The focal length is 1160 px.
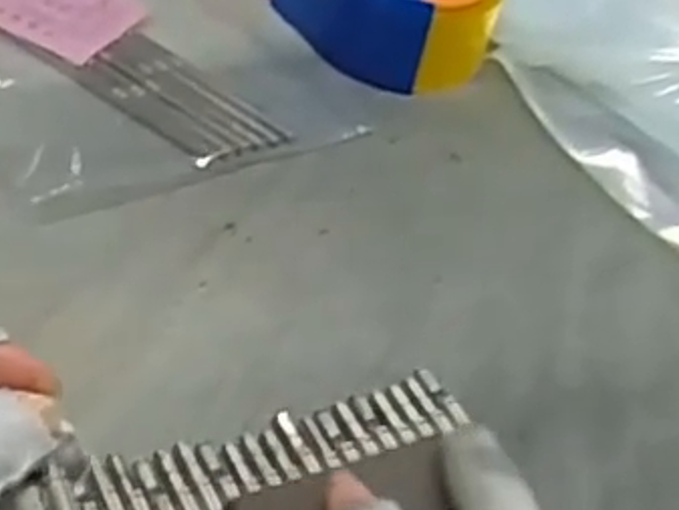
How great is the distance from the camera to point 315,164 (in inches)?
21.66

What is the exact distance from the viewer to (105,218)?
1.653ft

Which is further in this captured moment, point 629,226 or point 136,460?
point 629,226

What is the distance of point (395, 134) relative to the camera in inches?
22.82

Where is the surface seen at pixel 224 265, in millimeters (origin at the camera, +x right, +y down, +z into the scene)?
(-49, 4, 496)

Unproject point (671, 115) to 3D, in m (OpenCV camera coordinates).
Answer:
(0.175, -0.074, 0.633)

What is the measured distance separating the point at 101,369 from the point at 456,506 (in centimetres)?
18.9

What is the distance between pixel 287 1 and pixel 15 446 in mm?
424

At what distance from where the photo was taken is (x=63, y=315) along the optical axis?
1.490 ft

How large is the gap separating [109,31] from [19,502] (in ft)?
1.223

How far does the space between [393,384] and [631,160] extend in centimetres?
20.7

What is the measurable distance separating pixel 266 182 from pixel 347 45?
0.119 metres

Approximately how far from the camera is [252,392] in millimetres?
446

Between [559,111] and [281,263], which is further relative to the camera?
[559,111]

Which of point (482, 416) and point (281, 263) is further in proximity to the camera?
point (281, 263)

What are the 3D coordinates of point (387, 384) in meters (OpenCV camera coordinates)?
(0.018, 0.050, 0.458)

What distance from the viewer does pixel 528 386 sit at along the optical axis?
18.42 inches

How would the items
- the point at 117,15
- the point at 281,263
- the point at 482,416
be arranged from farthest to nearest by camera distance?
the point at 117,15, the point at 281,263, the point at 482,416

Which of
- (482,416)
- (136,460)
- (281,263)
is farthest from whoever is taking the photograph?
(281,263)

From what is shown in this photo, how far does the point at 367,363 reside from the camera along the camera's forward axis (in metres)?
0.468

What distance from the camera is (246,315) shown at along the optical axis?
1.570ft

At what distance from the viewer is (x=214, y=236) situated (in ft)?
1.663

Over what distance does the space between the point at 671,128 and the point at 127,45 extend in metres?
0.287
